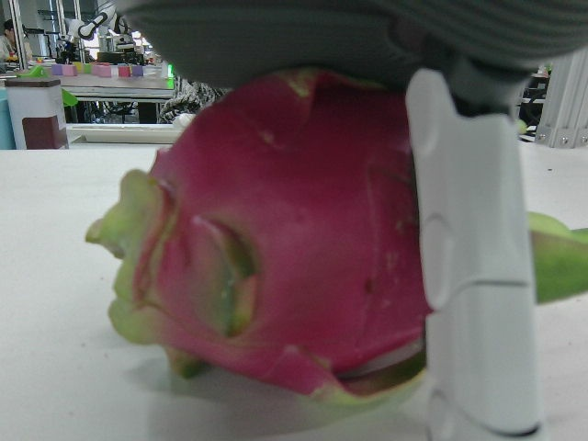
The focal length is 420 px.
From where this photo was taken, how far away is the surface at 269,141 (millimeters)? 90 mm
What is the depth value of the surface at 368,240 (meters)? 0.091 m
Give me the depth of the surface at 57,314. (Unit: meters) 0.171 m
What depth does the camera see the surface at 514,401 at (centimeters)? 6.3 cm
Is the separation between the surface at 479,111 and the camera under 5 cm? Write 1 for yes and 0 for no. 0
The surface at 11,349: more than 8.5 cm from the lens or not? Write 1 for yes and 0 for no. 1
